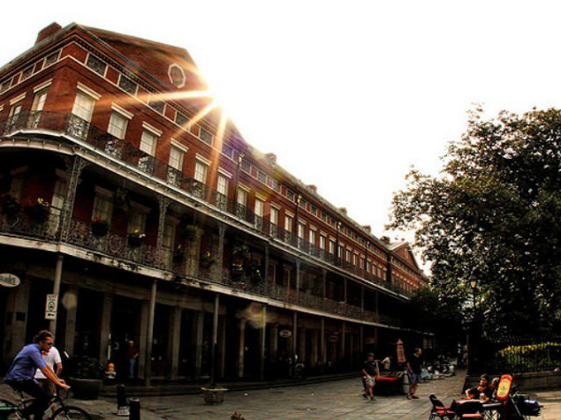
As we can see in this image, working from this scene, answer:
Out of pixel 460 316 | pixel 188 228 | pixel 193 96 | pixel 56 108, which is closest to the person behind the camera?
pixel 56 108

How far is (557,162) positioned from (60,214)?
21.8 metres

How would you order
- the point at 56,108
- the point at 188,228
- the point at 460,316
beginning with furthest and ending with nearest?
the point at 460,316
the point at 188,228
the point at 56,108

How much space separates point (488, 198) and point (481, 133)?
4591 mm

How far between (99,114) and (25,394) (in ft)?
31.5

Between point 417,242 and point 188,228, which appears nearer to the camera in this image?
point 188,228

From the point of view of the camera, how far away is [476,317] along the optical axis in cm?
2346

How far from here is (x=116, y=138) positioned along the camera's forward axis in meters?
16.2

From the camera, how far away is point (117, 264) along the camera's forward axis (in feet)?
47.8

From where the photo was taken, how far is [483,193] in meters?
21.1

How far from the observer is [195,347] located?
20305 millimetres

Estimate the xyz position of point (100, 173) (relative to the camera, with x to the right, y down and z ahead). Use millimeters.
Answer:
(-6216, -1263, 16109)

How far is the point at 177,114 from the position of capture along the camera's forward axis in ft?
67.5

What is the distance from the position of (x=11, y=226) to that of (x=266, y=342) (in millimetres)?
16267

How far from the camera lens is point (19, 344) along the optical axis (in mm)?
13666

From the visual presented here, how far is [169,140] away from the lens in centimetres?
1984

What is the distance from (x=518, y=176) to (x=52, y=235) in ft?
69.6

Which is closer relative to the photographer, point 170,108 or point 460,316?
point 170,108

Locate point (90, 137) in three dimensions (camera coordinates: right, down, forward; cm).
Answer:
(-641, -246, 1578)

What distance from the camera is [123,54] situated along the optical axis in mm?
18410

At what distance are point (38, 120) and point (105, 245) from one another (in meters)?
4.77

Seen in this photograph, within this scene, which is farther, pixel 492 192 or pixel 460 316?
pixel 460 316

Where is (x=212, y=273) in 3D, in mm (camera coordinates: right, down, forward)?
(-2749, 2560, 18803)
